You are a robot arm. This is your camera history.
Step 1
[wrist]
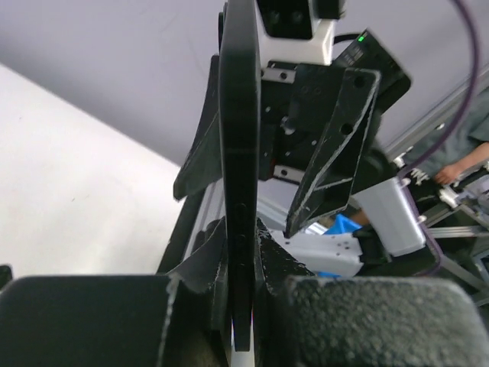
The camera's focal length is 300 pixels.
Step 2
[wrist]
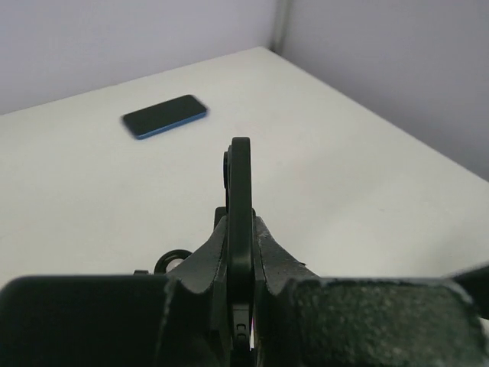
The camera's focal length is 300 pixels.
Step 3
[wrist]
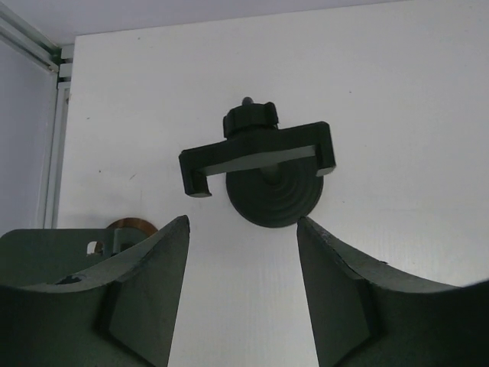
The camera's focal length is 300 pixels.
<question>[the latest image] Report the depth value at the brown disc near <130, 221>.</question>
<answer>Approximately 37.3 cm.</answer>
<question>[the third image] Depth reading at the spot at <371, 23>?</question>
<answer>Roughly 36.8 cm from the viewpoint.</answer>
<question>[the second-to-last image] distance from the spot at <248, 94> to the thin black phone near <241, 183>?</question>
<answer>It comes to 55.4 cm.</answer>
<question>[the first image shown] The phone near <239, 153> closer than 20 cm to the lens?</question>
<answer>Yes.</answer>
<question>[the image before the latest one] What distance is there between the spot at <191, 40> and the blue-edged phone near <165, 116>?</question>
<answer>Somewhere around 22.3 cm.</answer>
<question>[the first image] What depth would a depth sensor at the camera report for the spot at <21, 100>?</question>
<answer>It's about 58.2 cm away.</answer>
